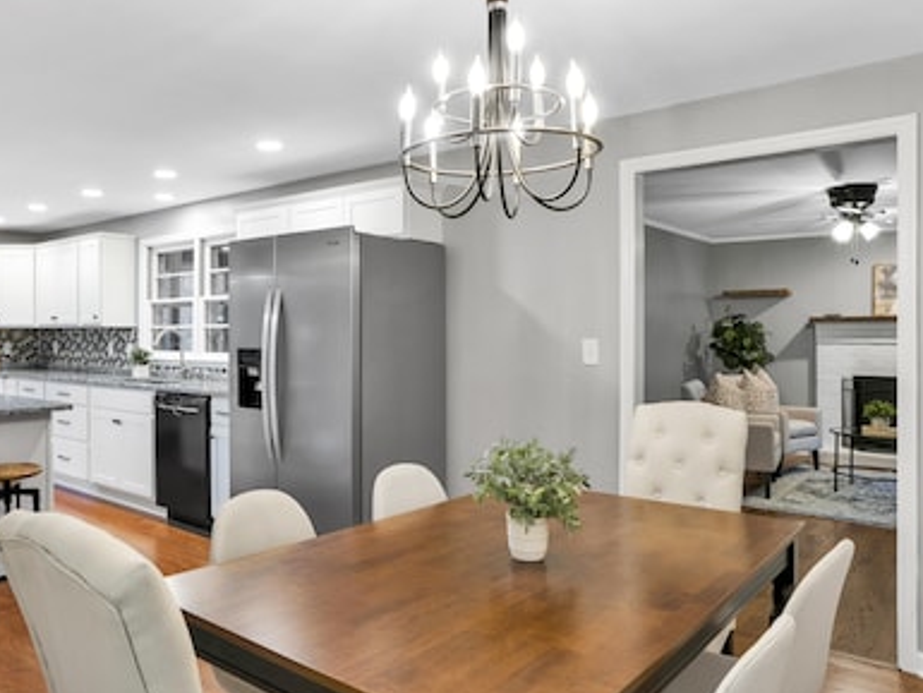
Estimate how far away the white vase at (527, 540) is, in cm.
180.2
